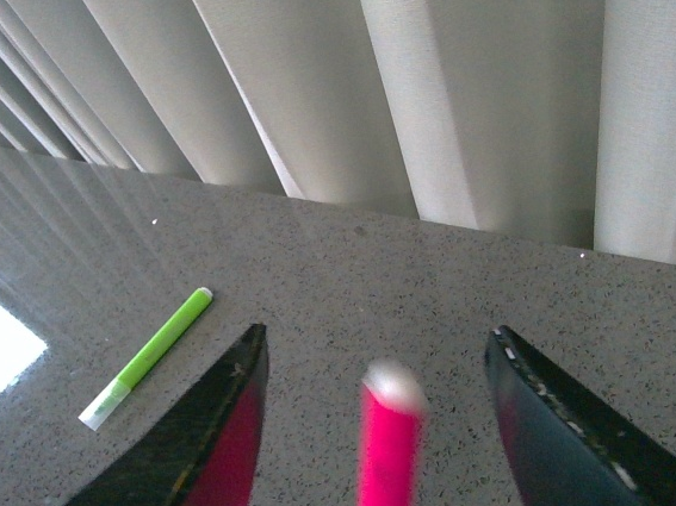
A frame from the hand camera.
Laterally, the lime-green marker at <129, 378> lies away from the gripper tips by 16.1 centimeters left.
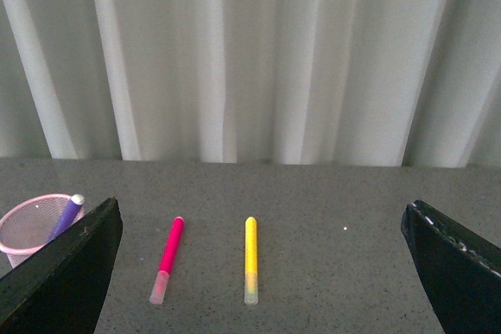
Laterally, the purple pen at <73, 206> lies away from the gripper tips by 17.6 centimeters left.
